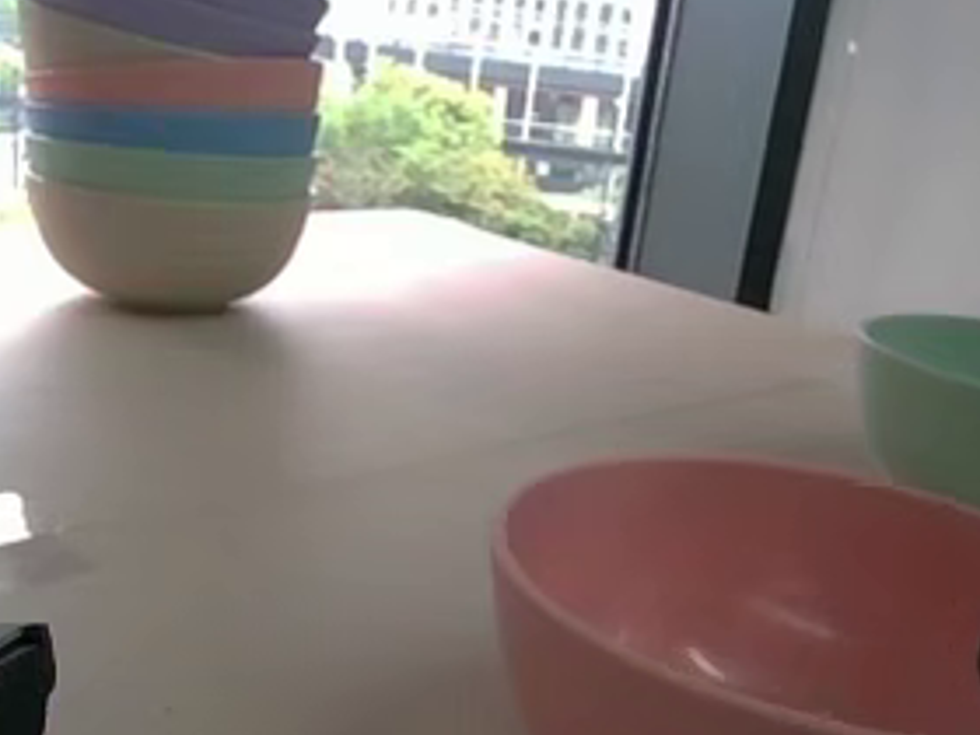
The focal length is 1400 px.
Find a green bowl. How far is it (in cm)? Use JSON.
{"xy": [103, 169], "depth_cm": 55.2}
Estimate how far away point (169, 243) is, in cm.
57.0
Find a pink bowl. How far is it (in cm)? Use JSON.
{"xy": [740, 635], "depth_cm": 30.7}
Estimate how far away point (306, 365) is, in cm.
56.1
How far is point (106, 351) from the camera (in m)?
0.542
